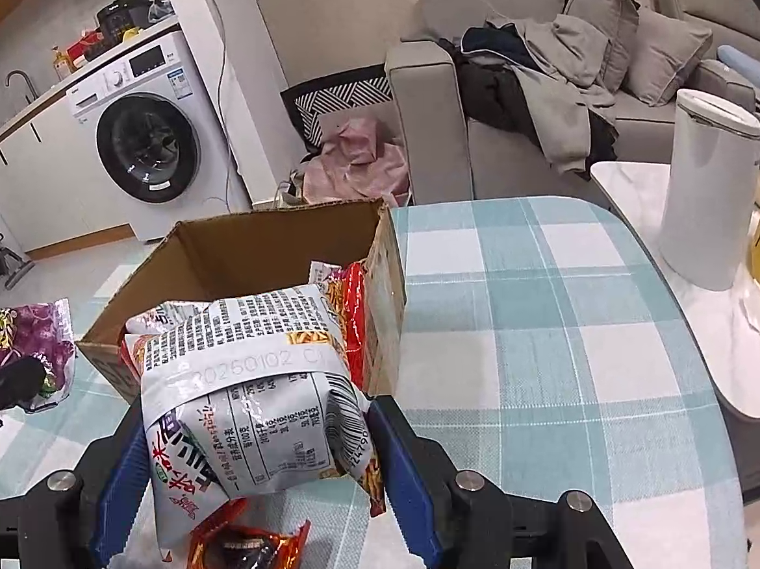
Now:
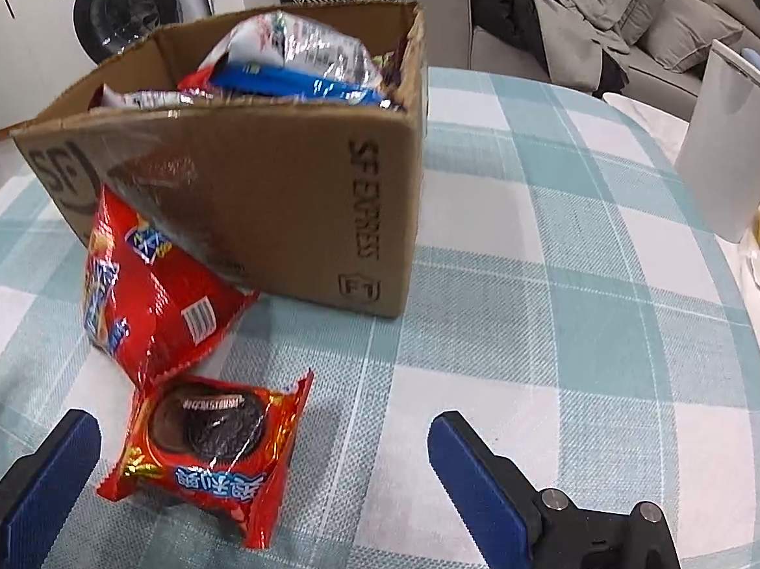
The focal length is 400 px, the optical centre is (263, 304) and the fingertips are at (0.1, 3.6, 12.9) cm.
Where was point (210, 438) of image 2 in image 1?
[242, 566]
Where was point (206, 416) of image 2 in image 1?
[239, 552]
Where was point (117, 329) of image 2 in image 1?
[177, 500]
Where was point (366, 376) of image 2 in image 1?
[351, 518]
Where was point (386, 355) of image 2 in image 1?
[365, 502]
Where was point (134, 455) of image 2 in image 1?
out of view
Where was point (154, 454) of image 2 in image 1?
out of view
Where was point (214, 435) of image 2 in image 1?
[244, 564]
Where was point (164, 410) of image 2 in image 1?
[212, 550]
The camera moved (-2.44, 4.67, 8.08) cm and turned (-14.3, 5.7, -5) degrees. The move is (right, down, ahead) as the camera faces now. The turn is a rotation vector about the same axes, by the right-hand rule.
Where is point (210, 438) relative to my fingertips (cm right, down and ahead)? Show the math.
Match in image 1: (242, 566)
Lens distortion: too large to triangulate
Estimated depth ≈ 14.1 cm
Right of the camera ≈ -2.0 cm
Down from the camera ≈ 4.9 cm
From the fingertips = (right, down, depth) - fingertips = (-2.0, 4.9, 14.1) - (0.1, 3.6, 12.9) = (-2.1, 1.3, 1.2) cm
If I closed now, would that point be between the fingertips? maybe
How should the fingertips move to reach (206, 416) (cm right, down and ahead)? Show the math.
Match in image 1: (239, 552)
Lens distortion: too large to triangulate
Estimated depth ≈ 14.8 cm
Right of the camera ≈ -2.2 cm
Down from the camera ≈ 4.3 cm
From the fingertips = (right, down, depth) - fingertips = (-2.2, 4.3, 14.8) - (0.1, 3.6, 12.9) = (-2.3, 0.7, 1.9) cm
If I closed now, would that point be between the fingertips? no
